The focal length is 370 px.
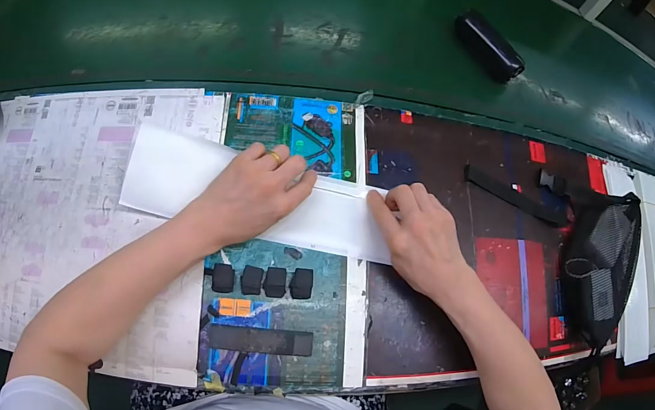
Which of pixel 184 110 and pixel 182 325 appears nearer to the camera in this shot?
pixel 182 325

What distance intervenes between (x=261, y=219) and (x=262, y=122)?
0.519 ft

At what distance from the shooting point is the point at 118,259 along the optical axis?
324 mm

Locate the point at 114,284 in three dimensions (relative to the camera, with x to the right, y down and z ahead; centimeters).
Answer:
(-20.2, 7.5, 30.1)

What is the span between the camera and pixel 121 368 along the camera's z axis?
344 millimetres

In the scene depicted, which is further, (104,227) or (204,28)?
(204,28)

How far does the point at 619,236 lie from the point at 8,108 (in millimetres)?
1069

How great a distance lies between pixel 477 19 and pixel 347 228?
18.35 inches

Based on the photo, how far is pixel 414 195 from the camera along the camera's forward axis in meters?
0.418

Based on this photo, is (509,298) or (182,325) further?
(509,298)

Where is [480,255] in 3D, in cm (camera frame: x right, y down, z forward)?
(21.6, 6.7, 48.0)

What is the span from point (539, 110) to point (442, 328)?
45.7 cm

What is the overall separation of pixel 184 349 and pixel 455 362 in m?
0.337

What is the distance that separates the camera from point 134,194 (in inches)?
15.51

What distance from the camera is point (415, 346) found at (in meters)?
0.421

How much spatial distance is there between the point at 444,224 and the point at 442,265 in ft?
0.151

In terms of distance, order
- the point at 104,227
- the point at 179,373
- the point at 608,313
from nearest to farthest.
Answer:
the point at 179,373, the point at 104,227, the point at 608,313

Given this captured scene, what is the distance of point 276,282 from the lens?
404mm

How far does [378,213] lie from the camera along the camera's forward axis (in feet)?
1.436

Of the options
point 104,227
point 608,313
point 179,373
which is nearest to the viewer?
point 179,373

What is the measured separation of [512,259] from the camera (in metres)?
0.488

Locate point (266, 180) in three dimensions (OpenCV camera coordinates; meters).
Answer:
(-0.063, -0.025, 0.376)

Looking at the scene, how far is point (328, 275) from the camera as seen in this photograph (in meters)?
0.430
